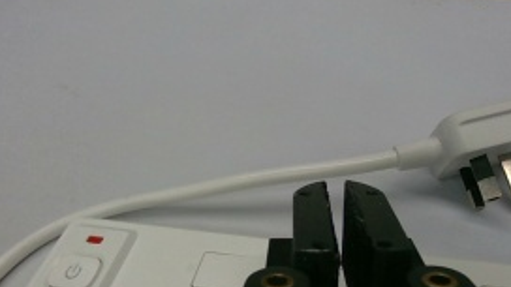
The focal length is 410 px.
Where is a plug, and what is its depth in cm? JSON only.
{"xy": [478, 139], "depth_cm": 14.7}
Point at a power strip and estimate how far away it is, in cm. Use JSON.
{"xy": [132, 280], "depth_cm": 13.6}
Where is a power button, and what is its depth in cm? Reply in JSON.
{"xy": [76, 269], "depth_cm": 14.1}
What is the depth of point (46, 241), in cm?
18.3
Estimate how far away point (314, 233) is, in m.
0.081
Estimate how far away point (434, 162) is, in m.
0.162
